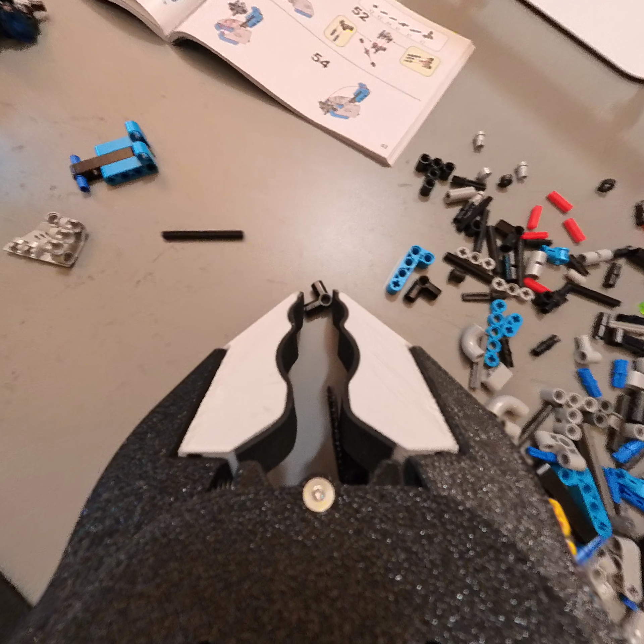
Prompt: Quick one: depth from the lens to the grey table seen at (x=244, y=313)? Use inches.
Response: roughly 6.0 inches

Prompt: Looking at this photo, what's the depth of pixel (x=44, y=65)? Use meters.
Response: roughly 0.185 meters

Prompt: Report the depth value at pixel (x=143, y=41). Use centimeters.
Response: roughly 19.2 centimeters

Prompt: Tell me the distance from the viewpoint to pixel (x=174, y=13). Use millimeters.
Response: roughly 189 millimeters

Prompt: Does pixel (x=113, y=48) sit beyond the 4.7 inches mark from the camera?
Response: yes

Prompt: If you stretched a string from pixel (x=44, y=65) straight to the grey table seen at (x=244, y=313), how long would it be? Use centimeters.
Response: roughly 22.7 centimeters

